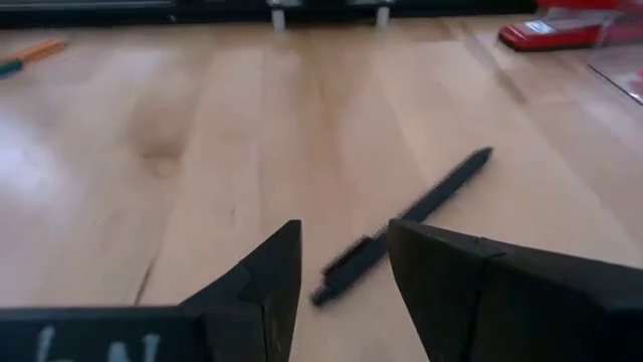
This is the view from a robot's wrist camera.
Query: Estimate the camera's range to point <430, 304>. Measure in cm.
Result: ~8.2 cm
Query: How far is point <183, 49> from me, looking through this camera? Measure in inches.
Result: ~11.8 in
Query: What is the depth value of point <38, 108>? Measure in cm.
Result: ~23.6 cm
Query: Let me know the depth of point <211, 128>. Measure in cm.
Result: ~22.1 cm
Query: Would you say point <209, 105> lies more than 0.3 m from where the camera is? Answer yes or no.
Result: no
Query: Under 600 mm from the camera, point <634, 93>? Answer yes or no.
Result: yes
